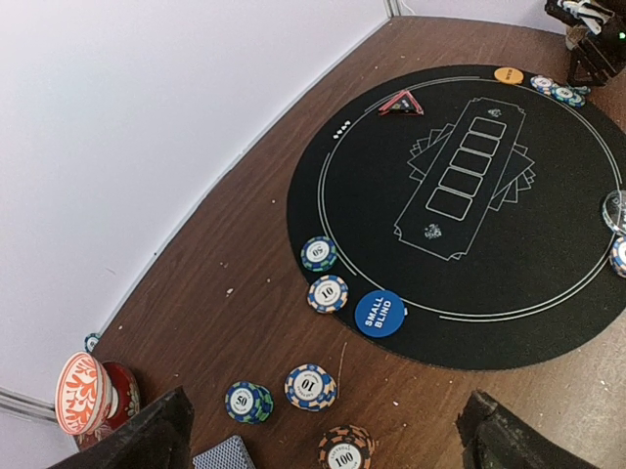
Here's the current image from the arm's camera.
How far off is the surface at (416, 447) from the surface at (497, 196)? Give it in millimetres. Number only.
269
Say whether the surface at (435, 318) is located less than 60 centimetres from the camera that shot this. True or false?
true
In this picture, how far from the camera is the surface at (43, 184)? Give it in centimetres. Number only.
33.6
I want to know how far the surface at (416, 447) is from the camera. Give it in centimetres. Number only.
23.6
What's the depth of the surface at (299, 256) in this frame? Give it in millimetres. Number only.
382
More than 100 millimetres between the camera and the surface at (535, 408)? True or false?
true
